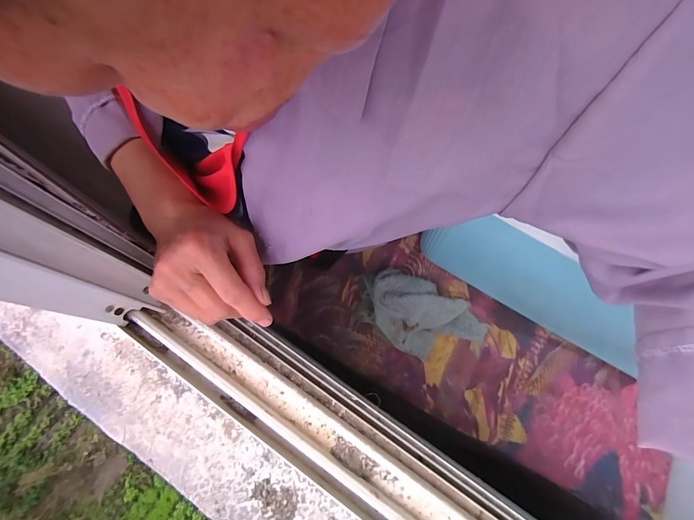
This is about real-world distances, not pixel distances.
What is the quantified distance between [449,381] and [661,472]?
1.217ft

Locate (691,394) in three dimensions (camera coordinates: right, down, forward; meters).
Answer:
(0.220, 0.086, 0.216)

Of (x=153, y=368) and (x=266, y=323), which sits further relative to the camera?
(x=153, y=368)

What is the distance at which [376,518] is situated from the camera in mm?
300

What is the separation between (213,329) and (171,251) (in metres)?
0.111

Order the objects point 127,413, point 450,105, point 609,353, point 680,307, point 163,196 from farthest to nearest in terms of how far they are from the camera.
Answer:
point 609,353, point 127,413, point 163,196, point 680,307, point 450,105

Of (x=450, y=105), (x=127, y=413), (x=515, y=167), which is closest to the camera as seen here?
(x=450, y=105)

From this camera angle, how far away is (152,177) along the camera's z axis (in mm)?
301

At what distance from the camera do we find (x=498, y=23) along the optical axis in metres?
0.148

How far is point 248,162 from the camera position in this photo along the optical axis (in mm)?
264

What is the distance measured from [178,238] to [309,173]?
108 mm

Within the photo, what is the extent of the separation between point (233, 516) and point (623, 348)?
2.050 feet

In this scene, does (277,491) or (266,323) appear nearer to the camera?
(266,323)

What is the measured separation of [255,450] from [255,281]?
168 mm

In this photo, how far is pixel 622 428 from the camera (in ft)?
1.927

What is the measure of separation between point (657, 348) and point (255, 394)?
328 mm

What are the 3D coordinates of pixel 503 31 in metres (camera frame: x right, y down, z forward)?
(0.069, -0.100, 0.148)

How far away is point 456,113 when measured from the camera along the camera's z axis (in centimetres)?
17.3

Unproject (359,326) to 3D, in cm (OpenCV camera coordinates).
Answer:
(2.4, 12.3, 62.5)

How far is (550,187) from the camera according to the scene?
20.1 cm

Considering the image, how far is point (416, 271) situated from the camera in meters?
0.659

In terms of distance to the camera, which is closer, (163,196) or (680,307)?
(680,307)

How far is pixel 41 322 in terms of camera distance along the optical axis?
0.348 metres
